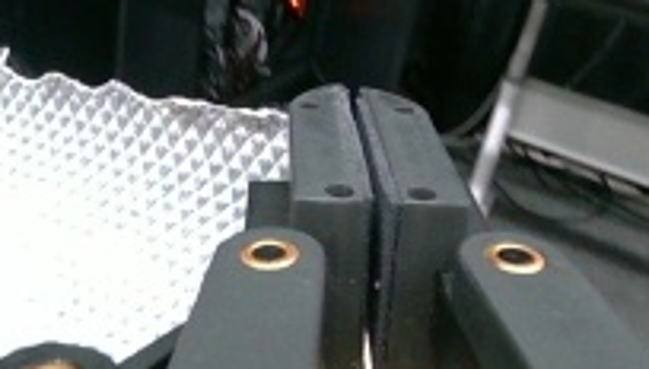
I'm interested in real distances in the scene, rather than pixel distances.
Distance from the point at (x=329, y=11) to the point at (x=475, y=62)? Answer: Around 17.1 in.
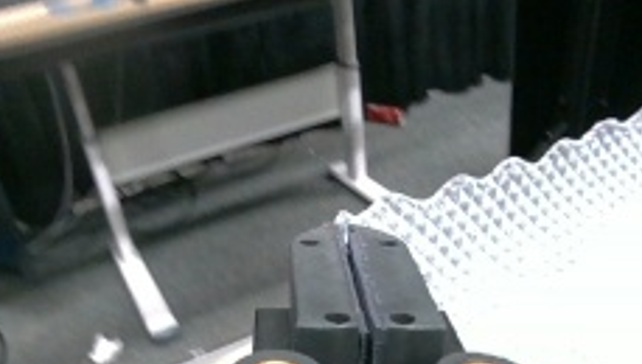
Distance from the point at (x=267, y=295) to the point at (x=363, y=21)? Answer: Around 44.6 in.
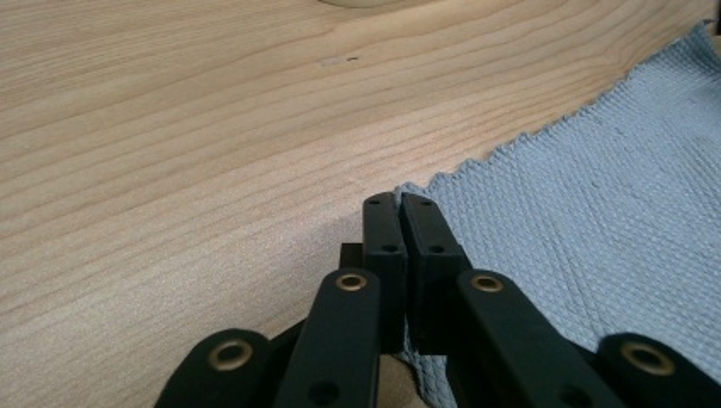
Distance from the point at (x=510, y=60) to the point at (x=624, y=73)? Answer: Around 2.5 in.
